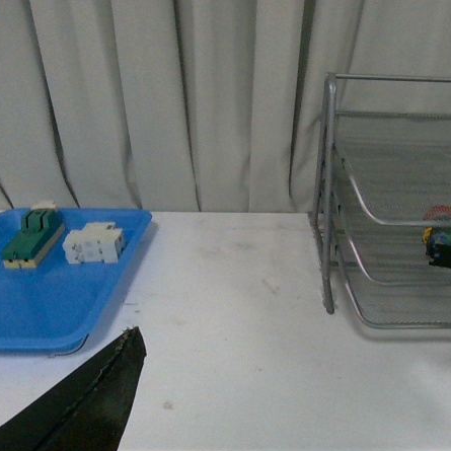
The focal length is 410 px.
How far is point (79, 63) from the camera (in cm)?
59.7
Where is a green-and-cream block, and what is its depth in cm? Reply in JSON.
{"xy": [31, 235], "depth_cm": 60.9}
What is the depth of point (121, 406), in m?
0.088
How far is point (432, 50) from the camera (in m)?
0.585
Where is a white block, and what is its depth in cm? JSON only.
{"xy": [92, 244], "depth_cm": 58.5}
